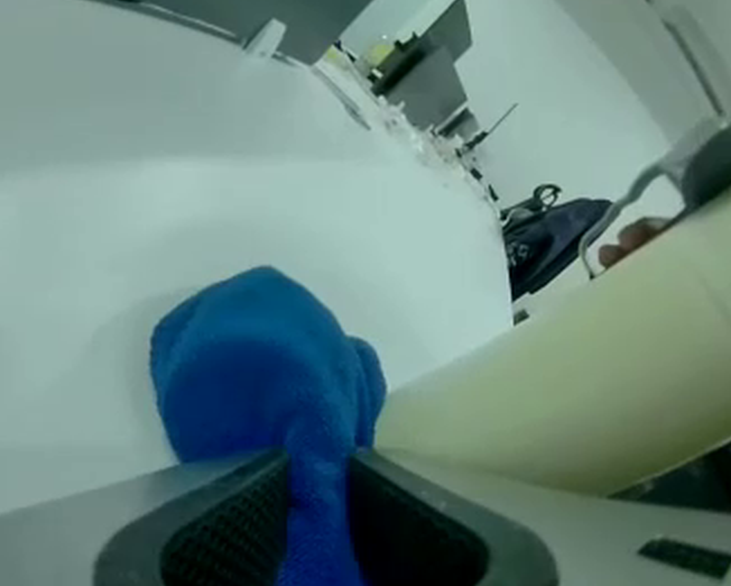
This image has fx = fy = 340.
**depth check: the surface at <137, 28> beyond the surface at <404, 39>?
A) Yes
B) No**
B

**Which sits further from the lens, the surface at <176, 266> or the surface at <523, 61>?
A) the surface at <523, 61>
B) the surface at <176, 266>**
A

**What's the depth to the surface at <402, 515>?
A) 35.1 centimetres
B) 16.6 centimetres
C) 7.9 centimetres
D) 3.7 centimetres**
C

**What's the z-distance of the surface at <19, 490> from the camera?
A) 5.9 centimetres
B) 8.8 centimetres**
A

**Say whether the surface at <321, 465> is located less than 4 centimetres from the camera that shot this.
A) Yes
B) No**
B

**Work out how far the surface at <321, 465> is from the surface at <402, 515>.
A) 2.7 centimetres
B) 4.2 centimetres
C) 6.4 centimetres
D) 9.9 centimetres**
A

